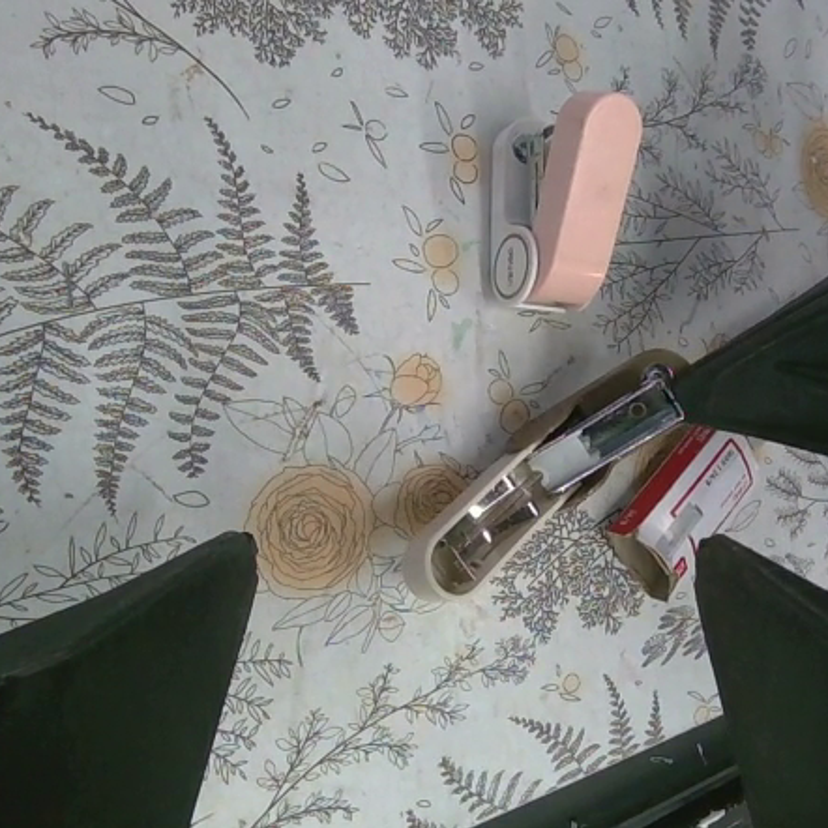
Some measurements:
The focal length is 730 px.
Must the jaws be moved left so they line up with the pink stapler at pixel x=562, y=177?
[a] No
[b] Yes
a
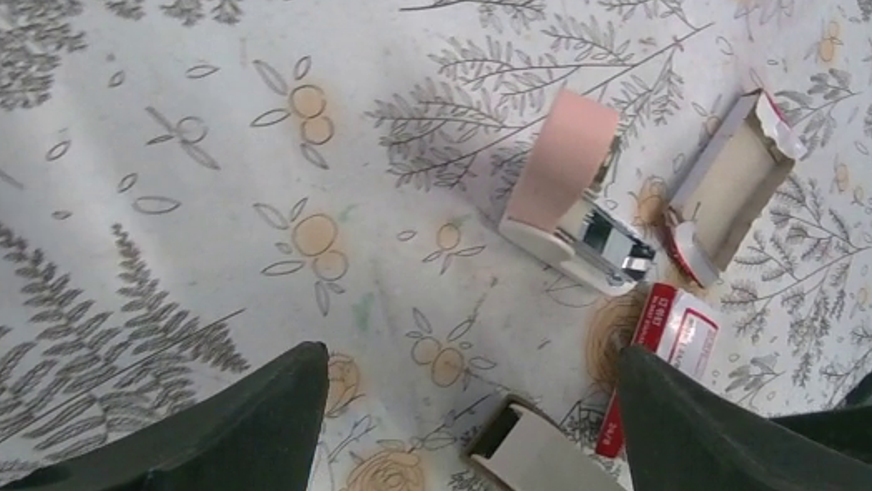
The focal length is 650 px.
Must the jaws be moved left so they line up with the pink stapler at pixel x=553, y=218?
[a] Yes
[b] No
b
